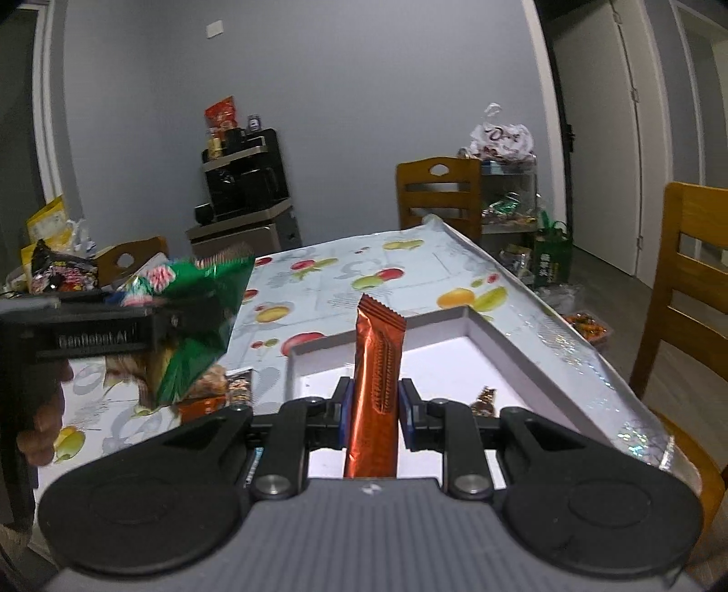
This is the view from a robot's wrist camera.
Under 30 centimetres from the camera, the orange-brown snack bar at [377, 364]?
Yes
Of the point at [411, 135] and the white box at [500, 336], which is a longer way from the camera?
The point at [411, 135]
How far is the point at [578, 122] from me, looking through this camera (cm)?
203.0 centimetres
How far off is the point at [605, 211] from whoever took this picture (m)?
2.097 metres
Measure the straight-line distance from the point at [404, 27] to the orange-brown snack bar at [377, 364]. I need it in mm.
1693 millimetres
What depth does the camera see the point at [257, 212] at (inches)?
49.7 inches
